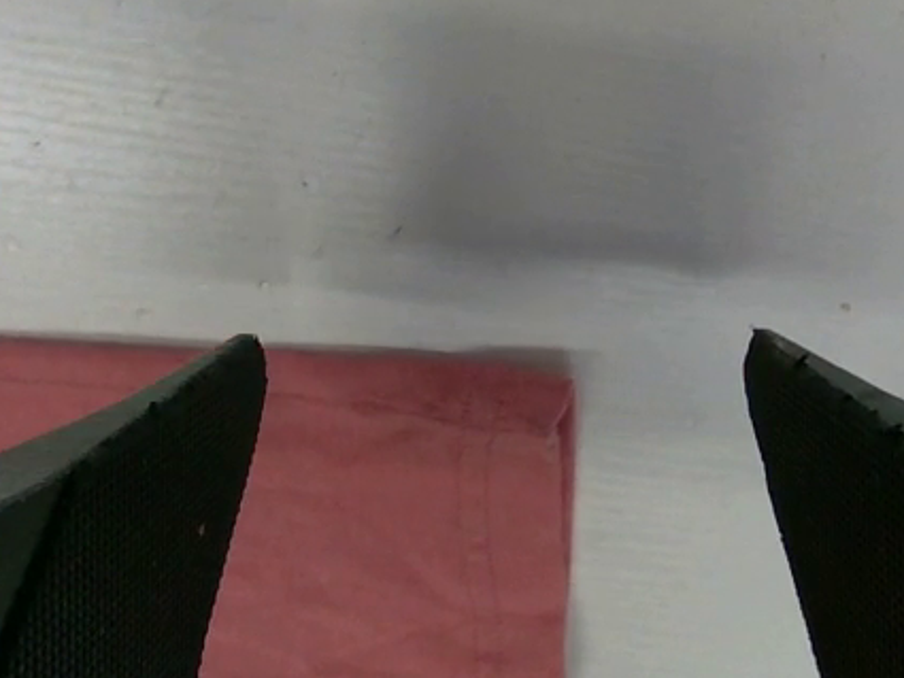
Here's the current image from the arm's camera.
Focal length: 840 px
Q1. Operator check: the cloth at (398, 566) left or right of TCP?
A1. left

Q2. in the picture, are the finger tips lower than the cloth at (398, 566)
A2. no

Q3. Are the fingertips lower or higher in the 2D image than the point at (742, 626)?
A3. higher

